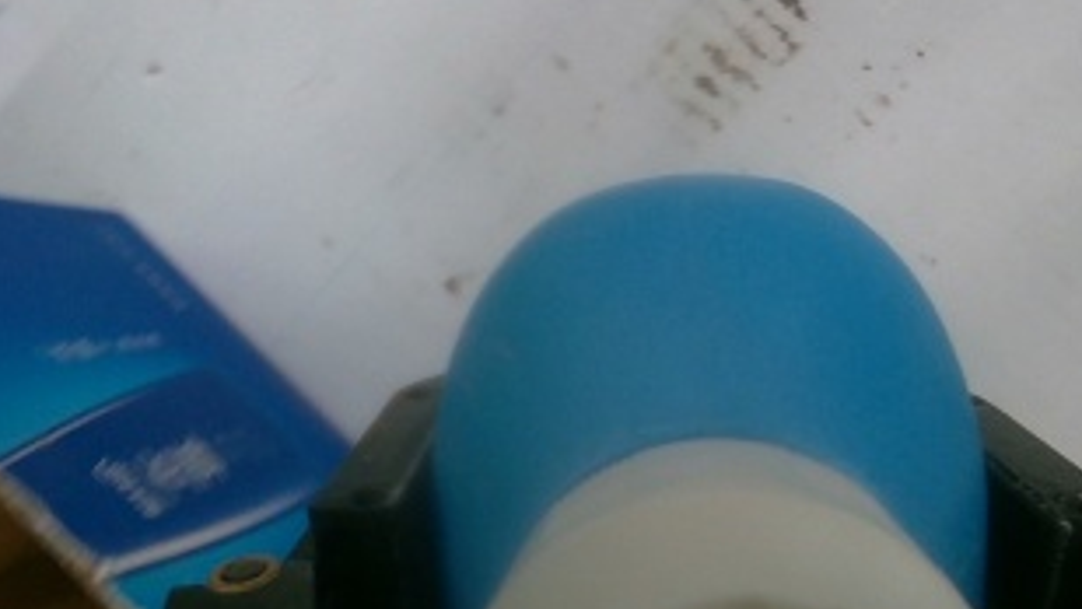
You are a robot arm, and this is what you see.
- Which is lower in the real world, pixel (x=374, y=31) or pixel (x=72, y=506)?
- Pixel (x=374, y=31)
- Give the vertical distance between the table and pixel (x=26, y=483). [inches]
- 6.2 inches
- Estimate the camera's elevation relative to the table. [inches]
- 13.1 inches
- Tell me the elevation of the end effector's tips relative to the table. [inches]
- 8.7 inches
